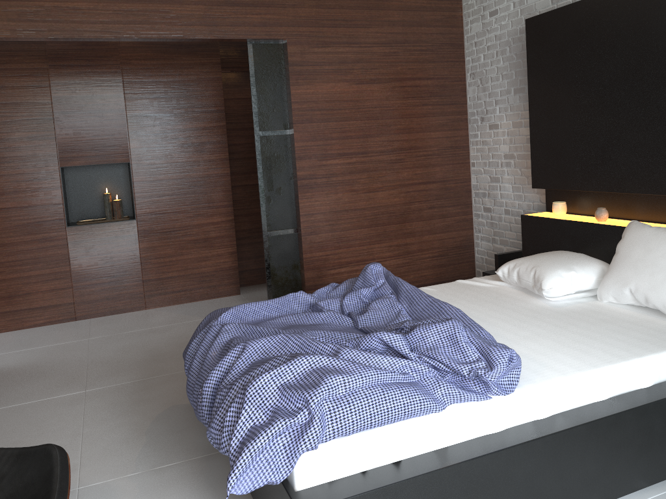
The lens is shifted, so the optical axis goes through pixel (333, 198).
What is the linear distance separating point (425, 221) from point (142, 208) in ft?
7.96

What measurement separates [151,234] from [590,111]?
361cm

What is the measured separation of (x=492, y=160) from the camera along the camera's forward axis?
4.50 metres

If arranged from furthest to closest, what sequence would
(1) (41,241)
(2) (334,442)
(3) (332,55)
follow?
(1) (41,241) → (3) (332,55) → (2) (334,442)

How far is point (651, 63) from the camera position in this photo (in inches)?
116

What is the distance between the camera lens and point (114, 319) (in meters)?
4.79

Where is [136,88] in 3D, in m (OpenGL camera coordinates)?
(-1.68, 0.94, -4.92)

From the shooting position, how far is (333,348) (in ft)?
6.35

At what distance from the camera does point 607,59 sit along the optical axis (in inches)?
125

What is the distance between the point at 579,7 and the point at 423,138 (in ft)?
5.16

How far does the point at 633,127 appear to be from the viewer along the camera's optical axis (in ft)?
10.1

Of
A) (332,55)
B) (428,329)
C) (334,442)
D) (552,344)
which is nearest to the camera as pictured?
(334,442)

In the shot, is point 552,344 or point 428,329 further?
point 552,344

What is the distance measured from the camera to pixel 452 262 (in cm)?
475

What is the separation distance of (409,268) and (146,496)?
2789mm

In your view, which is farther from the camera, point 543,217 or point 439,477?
point 543,217

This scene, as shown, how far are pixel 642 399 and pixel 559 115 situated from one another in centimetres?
198

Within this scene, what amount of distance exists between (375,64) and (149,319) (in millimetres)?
2750

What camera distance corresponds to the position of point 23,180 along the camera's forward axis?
4.64m

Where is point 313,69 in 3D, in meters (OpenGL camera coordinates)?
(-0.14, 0.95, -4.21)

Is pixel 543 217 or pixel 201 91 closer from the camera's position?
pixel 543 217

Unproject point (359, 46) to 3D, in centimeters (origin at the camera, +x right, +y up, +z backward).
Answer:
(20, 115, -433)

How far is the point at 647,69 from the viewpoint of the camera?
9.71ft
